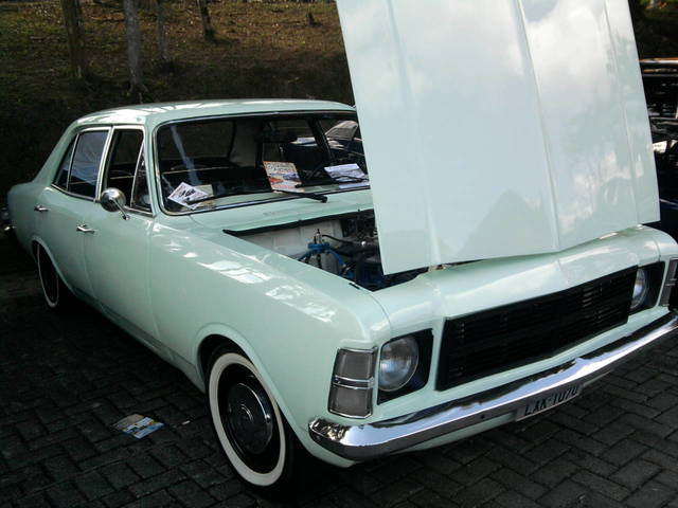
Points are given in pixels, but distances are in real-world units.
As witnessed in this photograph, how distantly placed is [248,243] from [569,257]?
1.46m

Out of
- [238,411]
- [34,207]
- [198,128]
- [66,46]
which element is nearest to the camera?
[238,411]

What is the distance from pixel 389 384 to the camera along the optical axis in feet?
8.36

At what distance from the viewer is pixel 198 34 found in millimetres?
14633

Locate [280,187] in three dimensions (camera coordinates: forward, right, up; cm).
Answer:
(397, -36, 40)

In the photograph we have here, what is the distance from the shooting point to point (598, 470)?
304 cm

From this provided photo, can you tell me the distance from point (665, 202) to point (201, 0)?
12180mm

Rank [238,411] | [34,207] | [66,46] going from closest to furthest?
[238,411] → [34,207] → [66,46]

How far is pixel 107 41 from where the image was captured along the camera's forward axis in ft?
43.3

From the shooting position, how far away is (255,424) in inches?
114

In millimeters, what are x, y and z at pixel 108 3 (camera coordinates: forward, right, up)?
(15070, -5346, 5813)

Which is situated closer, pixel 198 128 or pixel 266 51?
pixel 198 128

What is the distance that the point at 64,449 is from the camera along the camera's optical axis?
3.40m

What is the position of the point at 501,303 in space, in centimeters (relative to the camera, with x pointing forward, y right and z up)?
(260, 65, -20)

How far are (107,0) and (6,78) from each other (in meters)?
5.17

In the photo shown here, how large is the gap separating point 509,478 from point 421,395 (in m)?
0.80

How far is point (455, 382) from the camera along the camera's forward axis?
2.62 m

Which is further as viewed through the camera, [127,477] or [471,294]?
[127,477]

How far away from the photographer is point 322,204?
3.83 metres

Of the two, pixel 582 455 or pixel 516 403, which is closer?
pixel 516 403

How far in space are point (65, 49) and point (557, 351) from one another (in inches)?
488

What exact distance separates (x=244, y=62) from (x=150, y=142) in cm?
1005

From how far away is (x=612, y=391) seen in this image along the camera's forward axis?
3809 millimetres
